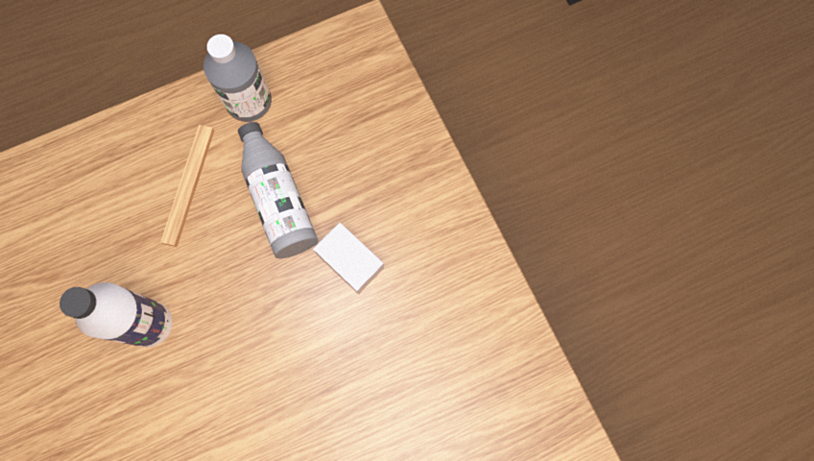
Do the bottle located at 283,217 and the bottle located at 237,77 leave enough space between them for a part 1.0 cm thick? yes
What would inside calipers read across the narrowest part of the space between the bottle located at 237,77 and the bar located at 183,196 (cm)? 3.0 cm
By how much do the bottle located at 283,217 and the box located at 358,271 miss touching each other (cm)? 0.5 cm
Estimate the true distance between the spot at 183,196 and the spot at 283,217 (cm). 15.4 cm
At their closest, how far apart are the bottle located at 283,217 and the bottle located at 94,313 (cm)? 14.9 cm
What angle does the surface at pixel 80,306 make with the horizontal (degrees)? 1 deg
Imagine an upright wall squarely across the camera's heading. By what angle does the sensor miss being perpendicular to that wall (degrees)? 15 deg
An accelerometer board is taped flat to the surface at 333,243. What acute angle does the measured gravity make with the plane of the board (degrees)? 90 deg
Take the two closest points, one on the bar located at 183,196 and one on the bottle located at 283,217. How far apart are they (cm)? 4.5 cm
